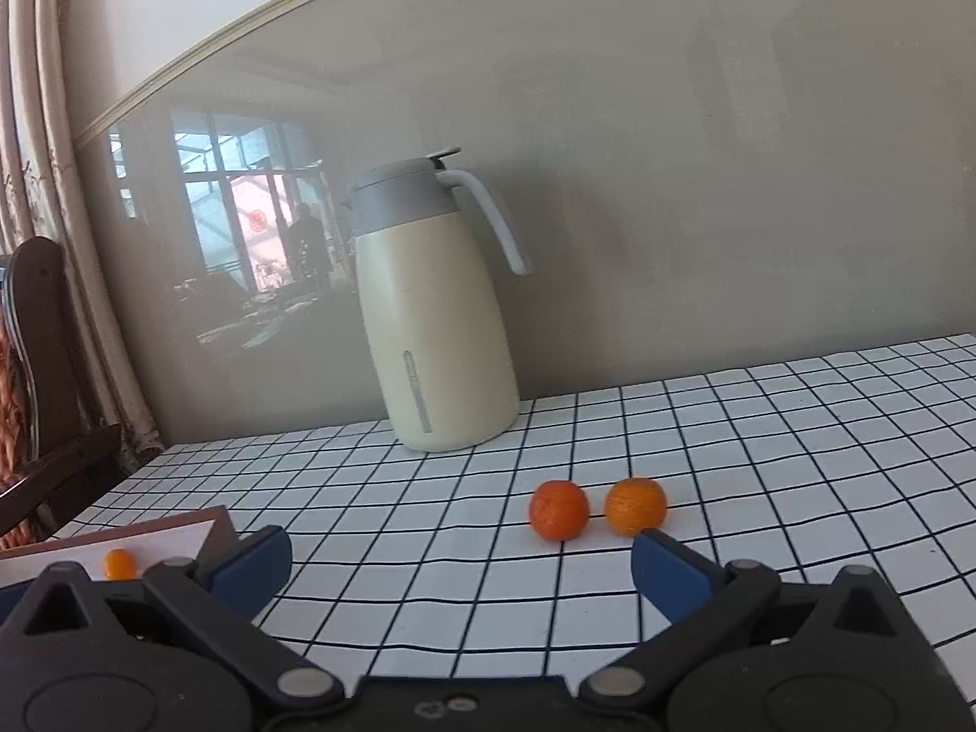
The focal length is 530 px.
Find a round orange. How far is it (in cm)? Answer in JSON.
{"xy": [560, 509], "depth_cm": 31.4}
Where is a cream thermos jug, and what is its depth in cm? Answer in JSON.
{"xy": [431, 311], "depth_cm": 45.4}
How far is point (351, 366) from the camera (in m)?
0.647
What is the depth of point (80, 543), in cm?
37.4
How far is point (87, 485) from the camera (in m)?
0.644
